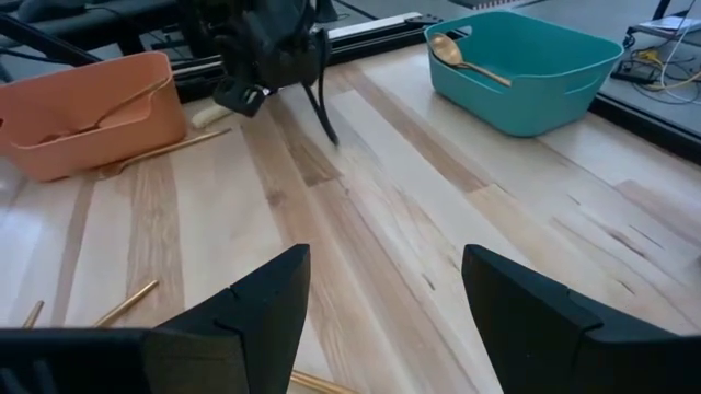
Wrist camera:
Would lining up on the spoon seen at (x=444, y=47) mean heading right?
Yes.
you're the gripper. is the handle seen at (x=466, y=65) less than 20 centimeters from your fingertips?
No.
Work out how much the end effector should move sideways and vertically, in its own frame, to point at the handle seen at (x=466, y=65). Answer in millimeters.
Go 134 millimeters to the right and 55 millimeters up.
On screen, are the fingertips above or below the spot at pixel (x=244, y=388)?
The fingertips appear above the spot at pixel (x=244, y=388) in the photo.
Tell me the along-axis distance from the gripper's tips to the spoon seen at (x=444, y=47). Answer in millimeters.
416 millimeters from the fingertips.
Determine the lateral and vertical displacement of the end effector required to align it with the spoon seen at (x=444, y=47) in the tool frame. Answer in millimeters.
To line the gripper up with the spoon seen at (x=444, y=47) in its own frame, it should move 104 millimeters to the right and 77 millimeters up.
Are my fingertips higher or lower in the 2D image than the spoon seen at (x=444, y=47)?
In the 2D image, the fingertips appear lower than the spoon seen at (x=444, y=47).
